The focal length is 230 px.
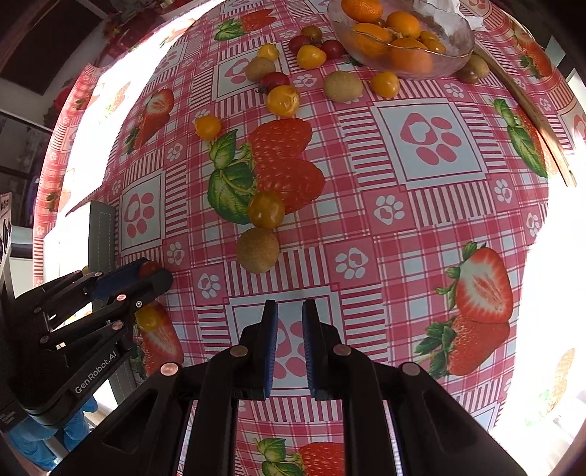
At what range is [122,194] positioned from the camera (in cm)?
19.1

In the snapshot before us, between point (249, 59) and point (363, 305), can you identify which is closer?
point (363, 305)

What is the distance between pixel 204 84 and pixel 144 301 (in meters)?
0.21

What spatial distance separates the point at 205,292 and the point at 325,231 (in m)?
0.09

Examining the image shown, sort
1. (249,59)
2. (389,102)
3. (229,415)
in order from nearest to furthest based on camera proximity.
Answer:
1. (229,415)
2. (389,102)
3. (249,59)

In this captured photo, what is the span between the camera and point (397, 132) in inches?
5.27

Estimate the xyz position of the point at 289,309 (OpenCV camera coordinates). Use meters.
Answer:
(-0.002, 0.044, 0.136)

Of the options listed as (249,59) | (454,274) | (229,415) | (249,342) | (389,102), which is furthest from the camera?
(249,59)

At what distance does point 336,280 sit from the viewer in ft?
0.43

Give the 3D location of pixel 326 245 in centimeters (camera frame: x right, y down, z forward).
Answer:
(2.0, 0.4, 13.5)

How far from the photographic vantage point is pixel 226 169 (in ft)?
0.52

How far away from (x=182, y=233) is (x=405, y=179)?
163 millimetres

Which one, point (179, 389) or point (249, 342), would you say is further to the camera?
point (249, 342)

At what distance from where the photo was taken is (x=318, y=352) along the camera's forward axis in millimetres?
72

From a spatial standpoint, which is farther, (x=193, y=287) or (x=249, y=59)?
(x=249, y=59)

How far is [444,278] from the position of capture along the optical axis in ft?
0.38

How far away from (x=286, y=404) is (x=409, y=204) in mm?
155

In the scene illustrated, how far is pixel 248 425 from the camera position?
0.13 meters

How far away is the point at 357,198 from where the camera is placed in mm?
135

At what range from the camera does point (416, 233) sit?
0.12m

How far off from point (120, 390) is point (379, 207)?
27.4cm

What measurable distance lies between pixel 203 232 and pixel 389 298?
0.13 metres

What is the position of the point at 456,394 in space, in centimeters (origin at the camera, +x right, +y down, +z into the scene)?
(11.5, 10.6, 9.8)
